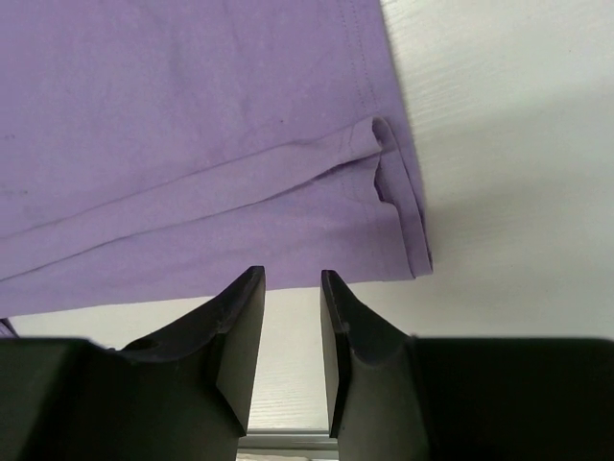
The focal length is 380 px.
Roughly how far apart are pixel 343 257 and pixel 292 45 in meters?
0.135

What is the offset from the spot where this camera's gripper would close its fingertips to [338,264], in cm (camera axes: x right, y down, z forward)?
(2.8, 0.3, 11.3)

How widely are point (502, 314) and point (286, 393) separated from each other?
7.62 inches

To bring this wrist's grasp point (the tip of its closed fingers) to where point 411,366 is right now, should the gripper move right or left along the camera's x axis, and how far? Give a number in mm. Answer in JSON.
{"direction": "right", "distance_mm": 17}

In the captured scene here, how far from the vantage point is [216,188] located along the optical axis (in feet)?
0.857

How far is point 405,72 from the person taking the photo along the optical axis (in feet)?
0.658

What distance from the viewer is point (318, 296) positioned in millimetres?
279

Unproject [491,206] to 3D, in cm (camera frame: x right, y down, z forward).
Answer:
(10.8, -1.7, 21.9)

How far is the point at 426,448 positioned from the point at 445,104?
7.88 inches

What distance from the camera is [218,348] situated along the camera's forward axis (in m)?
0.080

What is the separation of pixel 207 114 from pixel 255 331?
15.9 centimetres

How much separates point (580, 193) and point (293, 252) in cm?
17.6

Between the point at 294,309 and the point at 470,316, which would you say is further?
the point at 294,309

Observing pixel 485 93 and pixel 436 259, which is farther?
pixel 436 259

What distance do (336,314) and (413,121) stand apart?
151mm

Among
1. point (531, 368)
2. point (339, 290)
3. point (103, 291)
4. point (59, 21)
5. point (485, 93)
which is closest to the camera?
point (531, 368)

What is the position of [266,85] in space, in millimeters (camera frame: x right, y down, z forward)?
(-24, -89, 223)

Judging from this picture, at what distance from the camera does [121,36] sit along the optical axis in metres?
0.233

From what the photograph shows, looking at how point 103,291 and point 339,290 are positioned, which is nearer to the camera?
point 339,290

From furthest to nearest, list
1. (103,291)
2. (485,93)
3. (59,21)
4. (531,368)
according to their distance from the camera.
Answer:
(103,291) → (59,21) → (485,93) → (531,368)

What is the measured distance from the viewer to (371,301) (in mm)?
268

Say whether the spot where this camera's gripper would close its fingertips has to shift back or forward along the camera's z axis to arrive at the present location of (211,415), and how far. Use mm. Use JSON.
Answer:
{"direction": "back", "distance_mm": 74}

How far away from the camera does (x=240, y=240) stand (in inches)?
10.84

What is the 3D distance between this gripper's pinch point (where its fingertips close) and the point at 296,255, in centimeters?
11.9

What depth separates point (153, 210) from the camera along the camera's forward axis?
284 millimetres

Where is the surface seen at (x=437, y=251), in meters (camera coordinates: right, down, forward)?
(0.083, 0.009, 0.240)

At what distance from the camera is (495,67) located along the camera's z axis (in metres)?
0.189
